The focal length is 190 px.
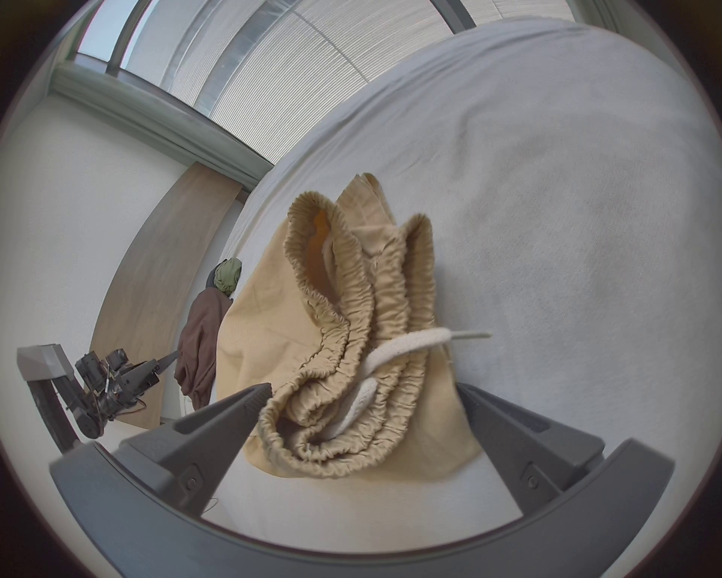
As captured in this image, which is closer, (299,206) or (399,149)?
(299,206)

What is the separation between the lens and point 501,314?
0.081 metres

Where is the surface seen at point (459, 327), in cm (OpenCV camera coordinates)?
(5.1, 2.0, 9.3)

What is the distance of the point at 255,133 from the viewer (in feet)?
3.002

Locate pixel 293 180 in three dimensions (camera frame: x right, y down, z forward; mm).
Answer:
(-173, -281, 449)

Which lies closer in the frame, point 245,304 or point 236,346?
point 236,346

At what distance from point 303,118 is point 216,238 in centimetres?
86.5

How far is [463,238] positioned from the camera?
0.108 metres

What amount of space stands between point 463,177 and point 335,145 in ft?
1.109

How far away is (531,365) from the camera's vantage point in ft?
0.211

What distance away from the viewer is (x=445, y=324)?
0.326 feet

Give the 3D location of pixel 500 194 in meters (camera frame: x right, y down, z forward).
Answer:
(0.087, -0.059, 0.098)

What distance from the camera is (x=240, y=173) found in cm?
105.3

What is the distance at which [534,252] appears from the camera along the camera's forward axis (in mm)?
77

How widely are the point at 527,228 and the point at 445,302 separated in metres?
0.062

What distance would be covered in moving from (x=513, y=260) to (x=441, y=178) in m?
0.090

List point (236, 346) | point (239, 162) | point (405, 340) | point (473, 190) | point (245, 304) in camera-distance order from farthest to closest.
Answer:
point (239, 162), point (245, 304), point (236, 346), point (473, 190), point (405, 340)

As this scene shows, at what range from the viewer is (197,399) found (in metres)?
0.316

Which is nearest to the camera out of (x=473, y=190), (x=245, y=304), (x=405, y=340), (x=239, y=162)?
(x=405, y=340)

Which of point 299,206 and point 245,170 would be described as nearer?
point 299,206

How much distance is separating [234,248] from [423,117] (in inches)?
25.60

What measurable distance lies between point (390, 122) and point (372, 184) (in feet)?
0.544

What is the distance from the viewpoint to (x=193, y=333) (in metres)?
0.421
